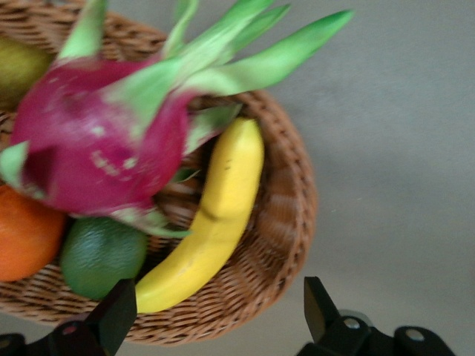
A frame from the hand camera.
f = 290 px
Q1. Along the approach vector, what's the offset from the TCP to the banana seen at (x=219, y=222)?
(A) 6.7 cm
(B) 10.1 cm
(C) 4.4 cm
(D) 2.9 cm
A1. A

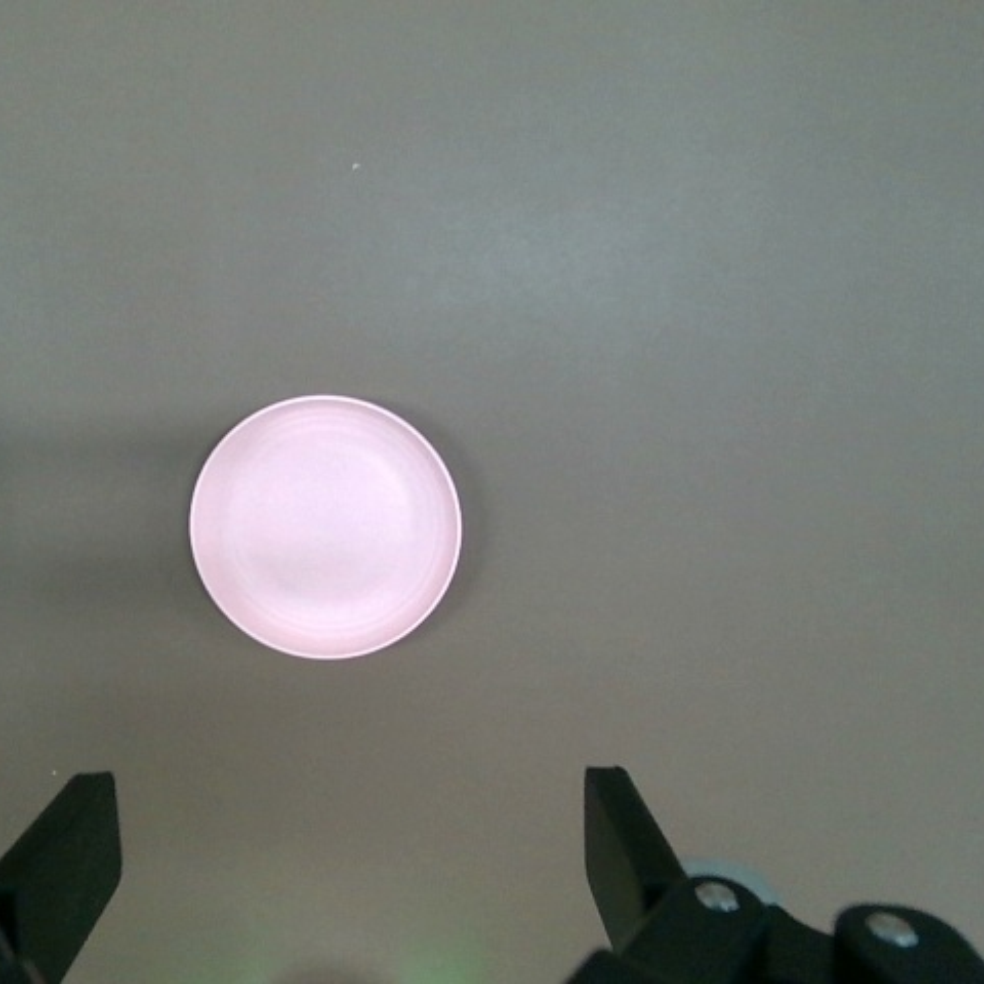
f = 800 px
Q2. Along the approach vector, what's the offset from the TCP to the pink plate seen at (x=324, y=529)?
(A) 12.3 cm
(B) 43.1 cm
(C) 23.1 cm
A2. B

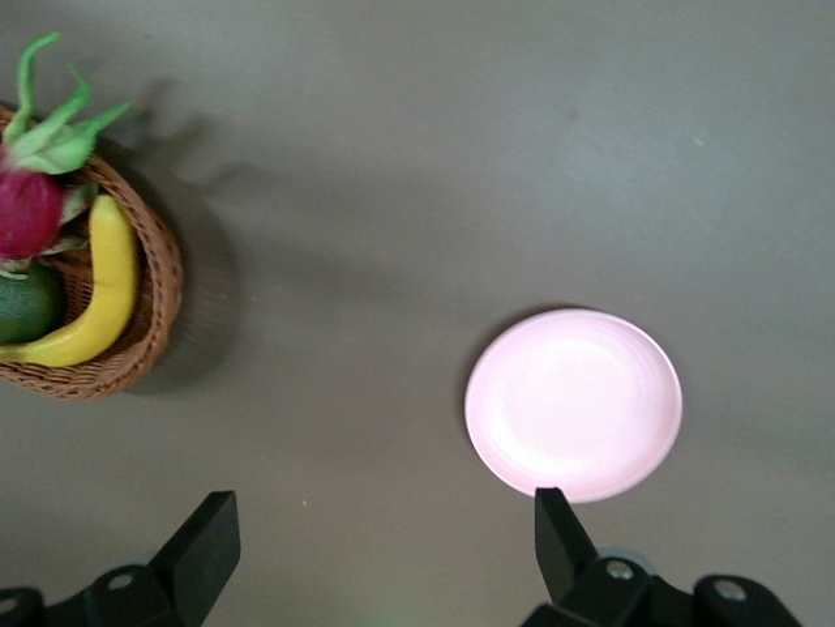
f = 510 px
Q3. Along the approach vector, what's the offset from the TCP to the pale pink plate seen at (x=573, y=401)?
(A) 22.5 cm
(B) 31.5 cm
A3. B

